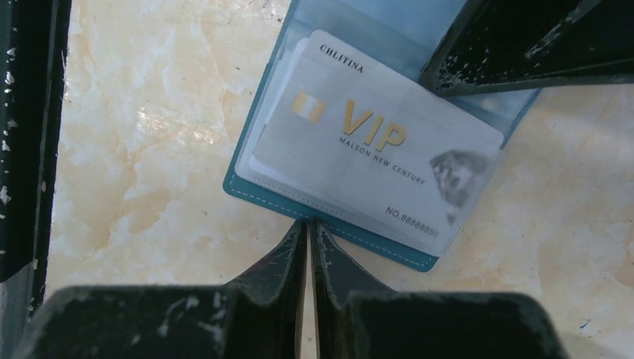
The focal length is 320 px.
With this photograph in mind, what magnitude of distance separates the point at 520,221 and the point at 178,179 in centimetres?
15.9

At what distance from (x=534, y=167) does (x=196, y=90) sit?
0.150 meters

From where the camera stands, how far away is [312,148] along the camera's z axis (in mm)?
124

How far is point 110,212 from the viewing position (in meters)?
0.151

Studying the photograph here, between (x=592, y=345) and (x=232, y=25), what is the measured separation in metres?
0.238

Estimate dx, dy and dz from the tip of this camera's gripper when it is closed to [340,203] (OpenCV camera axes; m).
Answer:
(0.013, -0.012, -0.018)

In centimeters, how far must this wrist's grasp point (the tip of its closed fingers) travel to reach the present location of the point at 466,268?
8.1

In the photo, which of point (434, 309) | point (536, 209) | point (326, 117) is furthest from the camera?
point (536, 209)

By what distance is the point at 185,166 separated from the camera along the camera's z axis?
14.4 cm

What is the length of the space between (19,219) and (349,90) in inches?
6.63

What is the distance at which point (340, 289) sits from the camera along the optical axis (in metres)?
0.072

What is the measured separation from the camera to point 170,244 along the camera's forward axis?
0.156 meters

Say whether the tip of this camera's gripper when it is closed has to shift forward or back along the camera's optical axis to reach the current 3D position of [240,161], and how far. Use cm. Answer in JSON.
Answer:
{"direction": "back", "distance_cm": 2.3}

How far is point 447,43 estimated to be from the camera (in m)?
0.103

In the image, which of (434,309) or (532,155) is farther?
(532,155)

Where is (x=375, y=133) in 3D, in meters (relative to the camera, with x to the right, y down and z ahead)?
(0.022, -0.018, 0.123)

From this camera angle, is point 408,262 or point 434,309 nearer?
point 434,309

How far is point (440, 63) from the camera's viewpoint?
0.108 metres

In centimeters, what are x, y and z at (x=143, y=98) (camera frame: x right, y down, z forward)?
(-7.3, -3.5, 13.5)

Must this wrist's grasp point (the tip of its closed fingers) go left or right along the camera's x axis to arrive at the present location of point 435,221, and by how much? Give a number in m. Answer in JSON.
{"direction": "right", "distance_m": 0.053}

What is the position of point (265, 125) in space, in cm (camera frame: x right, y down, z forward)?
(-2.0, -2.1, 12.3)

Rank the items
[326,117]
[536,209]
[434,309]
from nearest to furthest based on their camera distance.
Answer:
[434,309] < [326,117] < [536,209]

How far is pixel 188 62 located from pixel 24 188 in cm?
10.1

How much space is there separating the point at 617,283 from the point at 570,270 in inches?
1.02

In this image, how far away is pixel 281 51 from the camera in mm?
121

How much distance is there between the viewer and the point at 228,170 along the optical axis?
0.473ft
